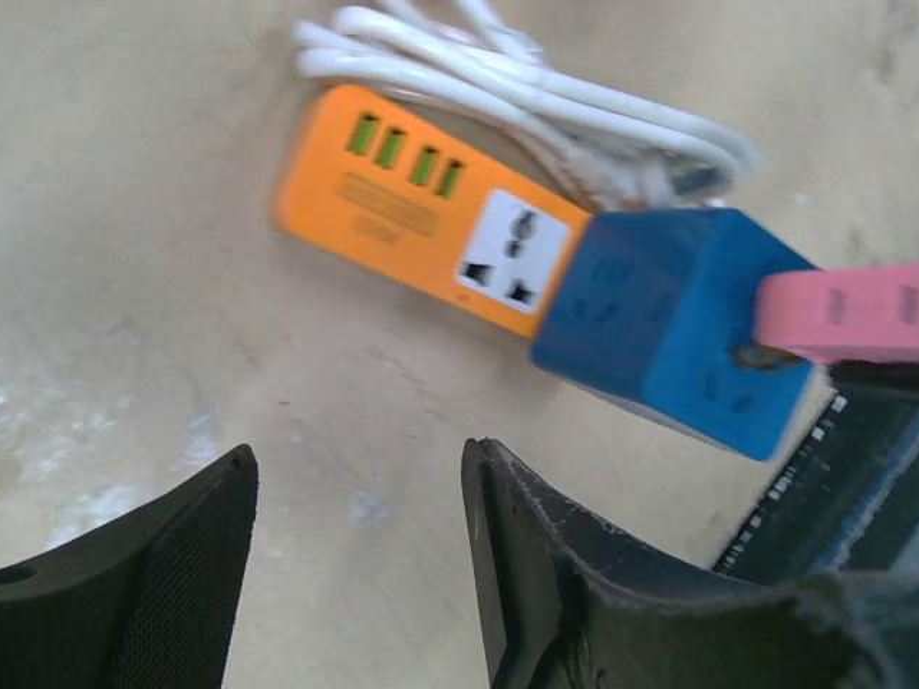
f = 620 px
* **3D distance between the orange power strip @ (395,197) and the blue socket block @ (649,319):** 3.3in
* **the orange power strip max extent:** 3.9in
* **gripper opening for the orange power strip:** 1.9in
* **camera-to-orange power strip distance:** 7.6in
